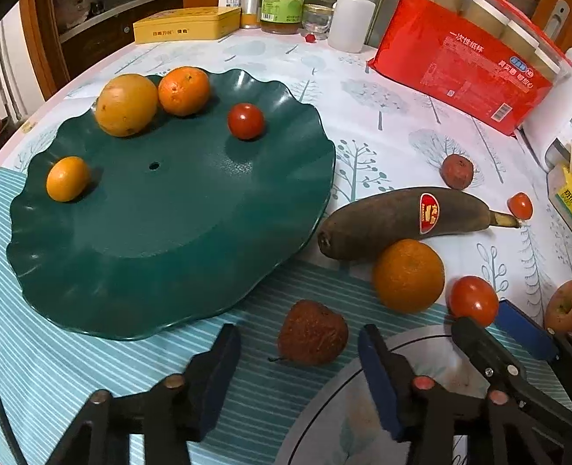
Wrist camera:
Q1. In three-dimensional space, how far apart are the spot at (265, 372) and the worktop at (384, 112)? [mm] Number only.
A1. 272

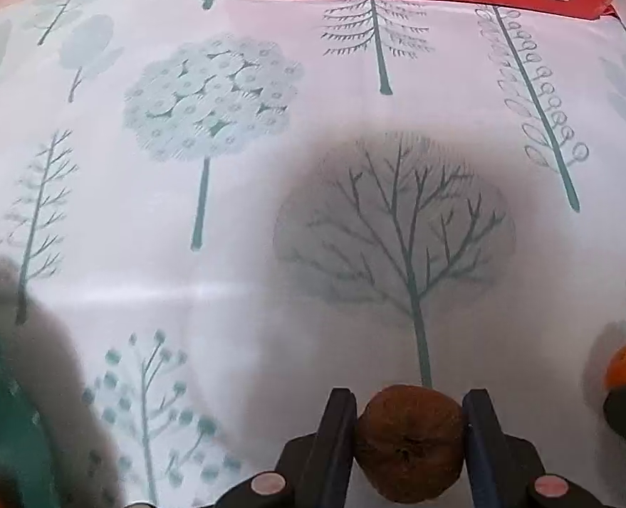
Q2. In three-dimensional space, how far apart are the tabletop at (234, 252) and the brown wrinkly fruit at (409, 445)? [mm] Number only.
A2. 98

